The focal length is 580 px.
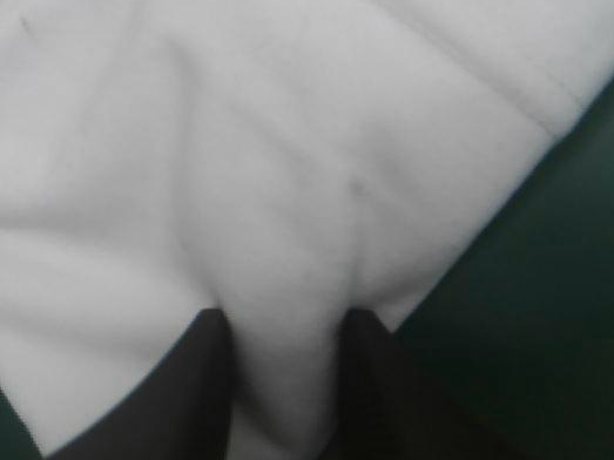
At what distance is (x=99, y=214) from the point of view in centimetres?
13.7

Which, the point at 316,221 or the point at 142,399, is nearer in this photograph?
the point at 142,399

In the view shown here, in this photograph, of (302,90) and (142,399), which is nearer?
(142,399)

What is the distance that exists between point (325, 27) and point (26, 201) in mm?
84

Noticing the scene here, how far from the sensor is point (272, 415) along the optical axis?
0.411 feet

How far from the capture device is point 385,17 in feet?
0.380

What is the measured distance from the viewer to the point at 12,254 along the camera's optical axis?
5.67 inches

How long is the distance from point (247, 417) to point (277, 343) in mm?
21

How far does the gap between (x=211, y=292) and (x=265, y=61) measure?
0.051 metres

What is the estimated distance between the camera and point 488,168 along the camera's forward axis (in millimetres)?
113

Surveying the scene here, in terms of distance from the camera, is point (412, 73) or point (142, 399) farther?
point (412, 73)

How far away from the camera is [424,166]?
113 millimetres

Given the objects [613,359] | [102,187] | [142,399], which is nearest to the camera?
[142,399]

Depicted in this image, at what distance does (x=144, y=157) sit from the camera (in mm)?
135

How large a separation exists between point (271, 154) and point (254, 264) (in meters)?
0.023

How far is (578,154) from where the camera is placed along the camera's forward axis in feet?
0.361

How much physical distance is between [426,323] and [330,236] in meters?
0.028

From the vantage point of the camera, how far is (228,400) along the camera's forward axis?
4.48 inches

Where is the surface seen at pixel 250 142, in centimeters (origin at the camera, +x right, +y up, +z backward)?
(-1.2, 1.9, -12.2)

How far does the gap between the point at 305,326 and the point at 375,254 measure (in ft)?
0.066

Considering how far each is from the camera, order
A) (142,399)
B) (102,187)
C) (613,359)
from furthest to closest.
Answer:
(102,187) > (613,359) > (142,399)

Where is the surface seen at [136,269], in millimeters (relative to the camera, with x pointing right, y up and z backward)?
(-40, -9, -135)

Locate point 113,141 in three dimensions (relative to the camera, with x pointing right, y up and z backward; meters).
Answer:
(-0.046, 0.021, -0.136)
